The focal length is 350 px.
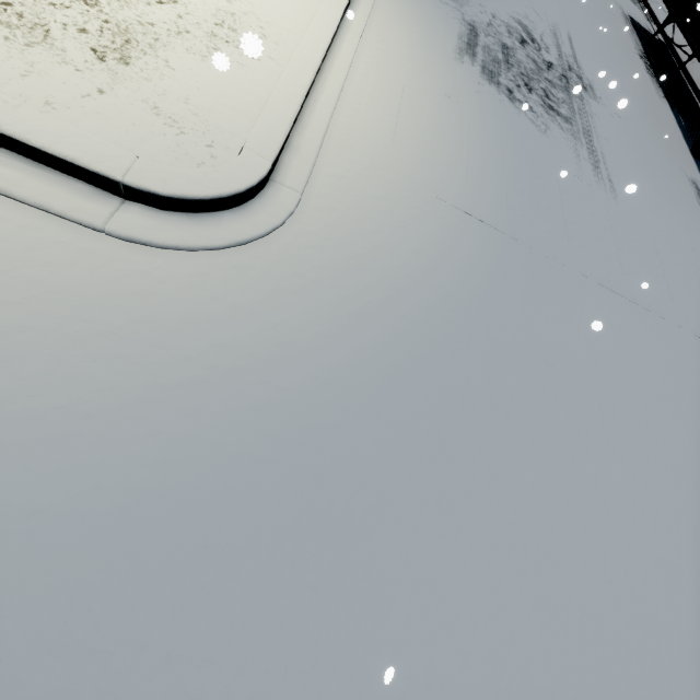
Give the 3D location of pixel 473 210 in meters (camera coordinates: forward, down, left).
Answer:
(5.48, -2.19, -1.93)

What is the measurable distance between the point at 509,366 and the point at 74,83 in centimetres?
543

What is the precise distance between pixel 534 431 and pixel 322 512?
276 centimetres

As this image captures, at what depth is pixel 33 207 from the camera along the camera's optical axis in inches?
116

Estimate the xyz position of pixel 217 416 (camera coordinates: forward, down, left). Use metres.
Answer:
(2.85, 0.54, 1.08)

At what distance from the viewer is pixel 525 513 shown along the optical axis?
3662 mm

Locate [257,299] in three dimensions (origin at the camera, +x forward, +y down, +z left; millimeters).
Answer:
(3420, -497, 903)

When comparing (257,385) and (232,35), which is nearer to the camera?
(257,385)

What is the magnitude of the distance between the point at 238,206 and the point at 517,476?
417 cm

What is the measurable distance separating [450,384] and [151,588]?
316cm

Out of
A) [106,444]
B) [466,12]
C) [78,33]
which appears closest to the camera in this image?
[106,444]

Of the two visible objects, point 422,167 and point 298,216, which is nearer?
point 298,216

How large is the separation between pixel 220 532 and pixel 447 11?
38.2ft

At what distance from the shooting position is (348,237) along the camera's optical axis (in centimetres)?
422

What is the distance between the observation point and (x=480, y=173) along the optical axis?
19.8 ft

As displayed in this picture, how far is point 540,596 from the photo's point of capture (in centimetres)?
337

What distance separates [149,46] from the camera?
3.80 m

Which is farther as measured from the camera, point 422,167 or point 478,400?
point 422,167

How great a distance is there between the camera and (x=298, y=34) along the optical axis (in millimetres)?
5027

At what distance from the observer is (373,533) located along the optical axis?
9.77 ft

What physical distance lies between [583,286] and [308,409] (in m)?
5.36

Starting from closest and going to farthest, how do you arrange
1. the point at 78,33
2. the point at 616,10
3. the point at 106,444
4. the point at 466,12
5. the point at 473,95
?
the point at 106,444, the point at 78,33, the point at 473,95, the point at 466,12, the point at 616,10

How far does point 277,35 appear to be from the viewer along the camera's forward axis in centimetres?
482
